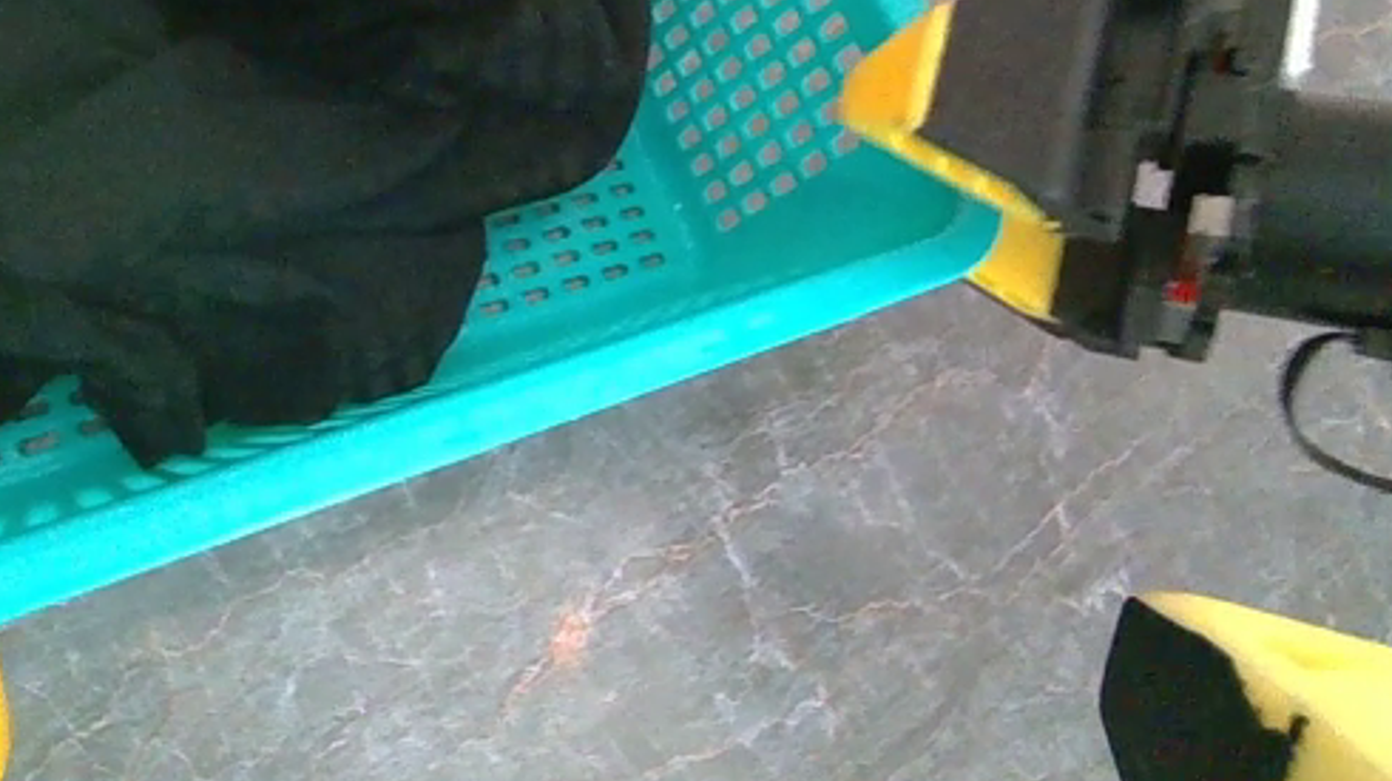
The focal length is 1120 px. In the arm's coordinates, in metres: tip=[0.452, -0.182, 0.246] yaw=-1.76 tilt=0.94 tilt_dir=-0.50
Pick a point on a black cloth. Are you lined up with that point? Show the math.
Black cloth: pixel (140, 80)
Going straight down, the gripper lands at: (225, 717)
Offset right in the image ≈ -0.043 m
Offset up in the image ≈ 0.137 m
Image right, in the arm's axes = (cos(yaw), sin(yaw)) = (cos(-1.76), sin(-1.76)) = (-0.188, -0.982)
Image up, in the arm's axes = (-sin(yaw), cos(yaw)) = (0.982, -0.188)
Move = offset right × image right + offset up × image up = -0.043 × (-0.188, -0.982) + 0.137 × (0.982, -0.188) = (0.143, 0.016) m
Goal = tip + move = (0.452, -0.182) + (0.143, 0.016) = (0.595, -0.166) m
Length of the move = √(0.143² + 0.016²) = 0.144 m
Lined up (within 0.02 m)? 0.144 ≥ 0.02, so no
